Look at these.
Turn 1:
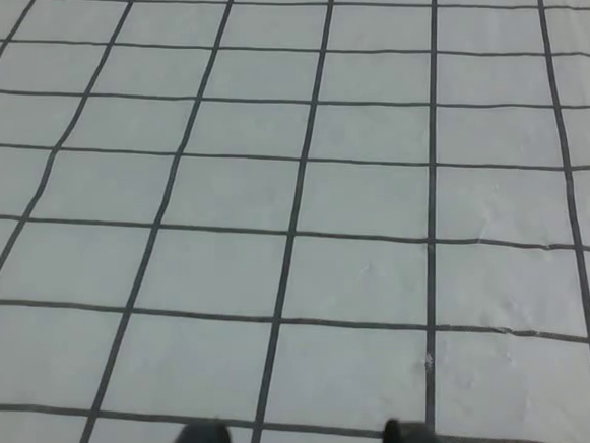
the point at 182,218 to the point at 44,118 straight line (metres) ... 0.09
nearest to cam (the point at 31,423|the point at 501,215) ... point at 31,423
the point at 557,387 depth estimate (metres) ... 0.27
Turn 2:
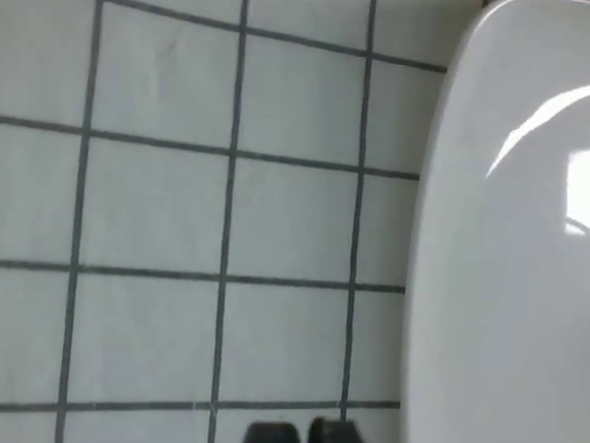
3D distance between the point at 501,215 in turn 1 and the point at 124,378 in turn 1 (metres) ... 0.14
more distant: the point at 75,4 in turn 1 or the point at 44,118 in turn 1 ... point at 75,4 in turn 1
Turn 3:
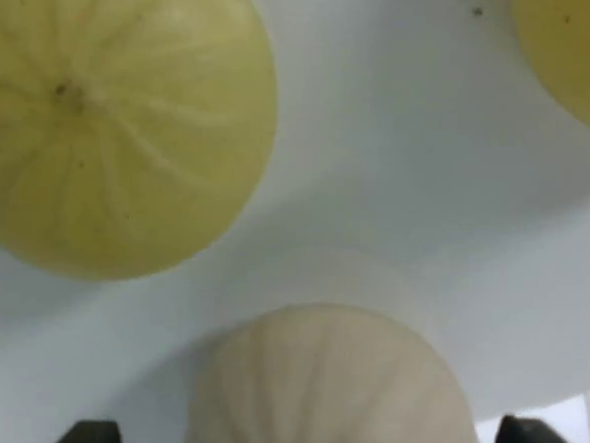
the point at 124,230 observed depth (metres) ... 0.13
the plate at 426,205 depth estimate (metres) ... 0.17
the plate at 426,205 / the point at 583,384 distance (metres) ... 0.05
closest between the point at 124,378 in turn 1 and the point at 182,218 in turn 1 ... point at 124,378 in turn 1
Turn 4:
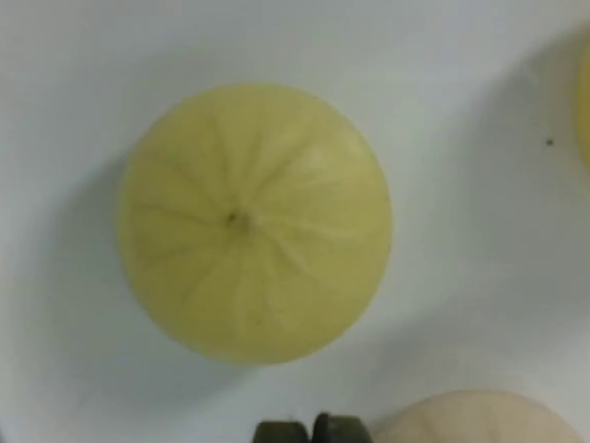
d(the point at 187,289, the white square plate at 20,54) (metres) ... 0.07
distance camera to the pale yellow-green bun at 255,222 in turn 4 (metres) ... 0.16
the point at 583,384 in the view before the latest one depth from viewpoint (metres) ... 0.18
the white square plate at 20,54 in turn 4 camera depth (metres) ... 0.20
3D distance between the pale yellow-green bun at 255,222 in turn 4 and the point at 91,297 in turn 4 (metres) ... 0.06
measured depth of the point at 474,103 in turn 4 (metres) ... 0.20
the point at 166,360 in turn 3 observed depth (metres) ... 0.18
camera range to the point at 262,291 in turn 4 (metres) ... 0.17
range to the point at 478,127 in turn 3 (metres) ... 0.17
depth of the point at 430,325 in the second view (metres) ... 0.32
